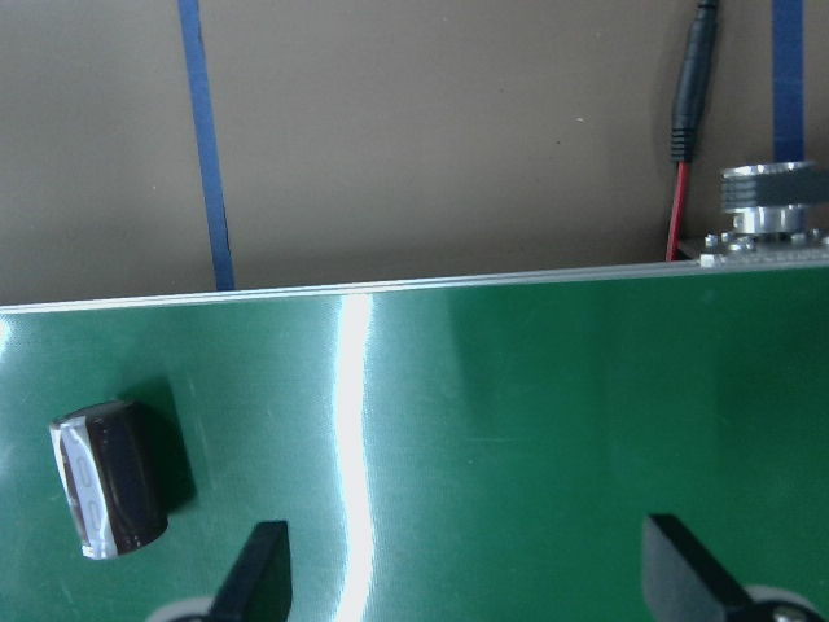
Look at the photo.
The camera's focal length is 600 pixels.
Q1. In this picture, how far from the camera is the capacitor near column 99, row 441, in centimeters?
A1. Somewhere near 22.0 centimeters.

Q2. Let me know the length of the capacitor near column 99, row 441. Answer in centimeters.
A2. That's around 5.7 centimeters.

